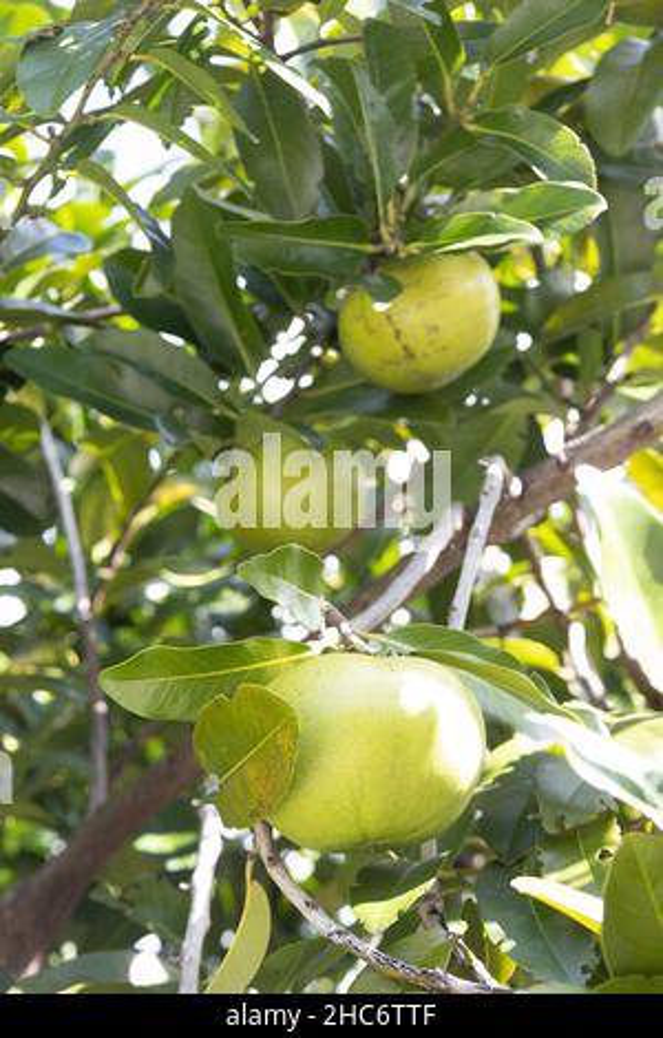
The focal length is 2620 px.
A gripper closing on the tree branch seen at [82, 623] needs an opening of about 0.4 inches.
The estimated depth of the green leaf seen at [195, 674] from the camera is 42.1 inches.
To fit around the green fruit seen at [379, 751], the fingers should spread 3.6 inches.
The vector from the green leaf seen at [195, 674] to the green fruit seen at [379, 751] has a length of 3.5 inches.
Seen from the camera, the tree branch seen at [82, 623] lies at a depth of 59.8 inches.
